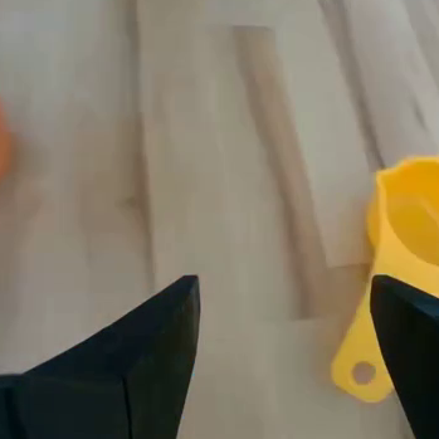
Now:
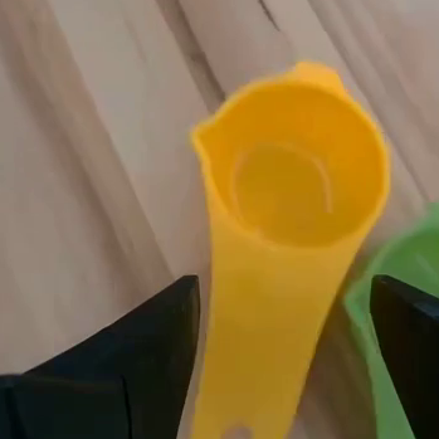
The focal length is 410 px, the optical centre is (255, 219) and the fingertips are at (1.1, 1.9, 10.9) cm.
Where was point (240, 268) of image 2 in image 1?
[394, 264]
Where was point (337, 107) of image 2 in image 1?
out of view
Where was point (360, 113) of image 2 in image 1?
out of view
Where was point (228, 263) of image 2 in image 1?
[388, 259]
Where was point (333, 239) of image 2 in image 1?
out of view
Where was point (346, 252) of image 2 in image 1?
out of view
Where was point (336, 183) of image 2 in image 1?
out of view
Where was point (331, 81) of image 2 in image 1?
out of view
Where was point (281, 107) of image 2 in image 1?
[428, 176]
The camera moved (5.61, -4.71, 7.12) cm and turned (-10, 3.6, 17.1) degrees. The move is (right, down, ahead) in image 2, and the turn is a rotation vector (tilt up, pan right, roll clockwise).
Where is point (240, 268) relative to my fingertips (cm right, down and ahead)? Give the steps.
Match in image 1: (394, 264)
Lens distortion: small
Without the rotation = (394, 264) rotated by (10, -3.6, -17.1) degrees = (363, 155)
Parallax in x = 363 - 240 = 123 px
Pixels from centre = 363 - 255 = 108 px
Depth = (focal length × move right - pixels from centre × move ahead) / parallax = (410 × 5.61 - 108 × 7.12) / 123 = (2300.1 - 768.96) / 123 = 1531.14 / 123 = 12.4 cm
Right of the camera = (x - centre x) × depth / focal length = (240 - 255) × 12.4 / 410 = -0.5 cm
Down from the camera = (y - centre y) × depth / focal length = (268 - 219) × 12.4 / 410 = 1.5 cm
From the fingertips = (right, down, depth) - fingertips = (-0.5, 1.5, 12.4) - (1.1, 1.9, 10.9) = (-1.6, -0.4, 1.5) cm
Would closing now pinch that exact spot? no
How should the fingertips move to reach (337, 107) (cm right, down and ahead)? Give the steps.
Match in image 1: out of view, so can't triangulate
Depth by eye ≈ 14.9 cm
Right of the camera = (x - centre x) × depth / focal length = (337 - 255) × 14.9 / 410 = 3.0 cm
Down from the camera = (y - centre y) × depth / focal length = (107 - 219) × 14.9 / 410 = -4.1 cm
From the fingertips = (right, down, depth) - fingertips = (3.0, -4.1, 14.9) - (1.1, 1.9, 10.9) = (1.9, -6.0, 4.0) cm
Would closing now pinch that exact spot? no
